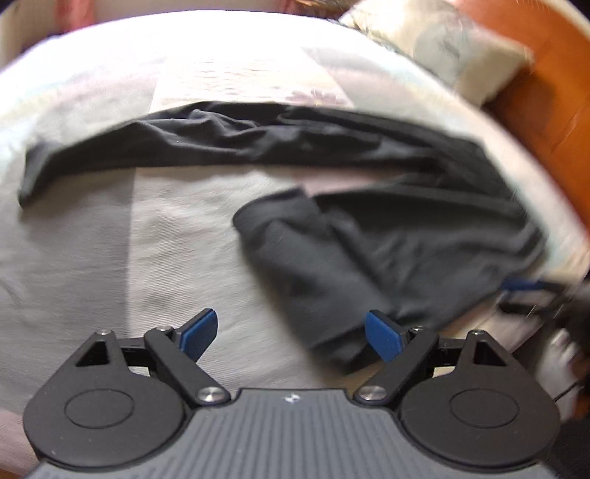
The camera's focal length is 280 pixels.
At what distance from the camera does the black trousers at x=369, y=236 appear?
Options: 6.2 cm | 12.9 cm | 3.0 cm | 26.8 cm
26.8 cm

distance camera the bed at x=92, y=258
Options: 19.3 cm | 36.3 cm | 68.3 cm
19.3 cm

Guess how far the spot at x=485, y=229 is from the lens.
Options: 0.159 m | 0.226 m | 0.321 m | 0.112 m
0.321 m

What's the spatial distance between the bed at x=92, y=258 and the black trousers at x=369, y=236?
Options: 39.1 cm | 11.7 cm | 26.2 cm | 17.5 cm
26.2 cm

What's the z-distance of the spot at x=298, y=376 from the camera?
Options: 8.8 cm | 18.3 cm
18.3 cm

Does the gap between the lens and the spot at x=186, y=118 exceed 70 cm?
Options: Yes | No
No

